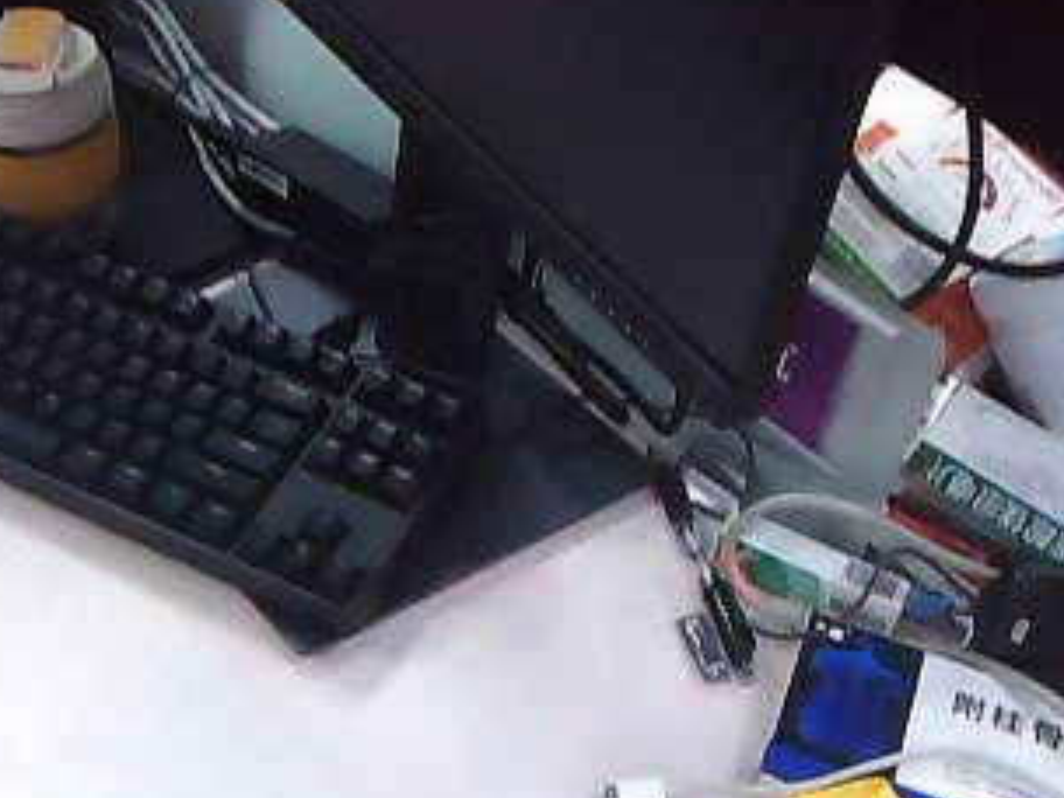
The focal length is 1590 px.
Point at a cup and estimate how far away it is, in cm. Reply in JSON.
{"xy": [22, 78], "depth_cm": 80.5}
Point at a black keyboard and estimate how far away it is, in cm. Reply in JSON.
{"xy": [232, 446], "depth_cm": 74.9}
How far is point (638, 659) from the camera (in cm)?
74.2
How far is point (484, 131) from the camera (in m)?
0.545
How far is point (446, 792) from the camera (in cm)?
68.6
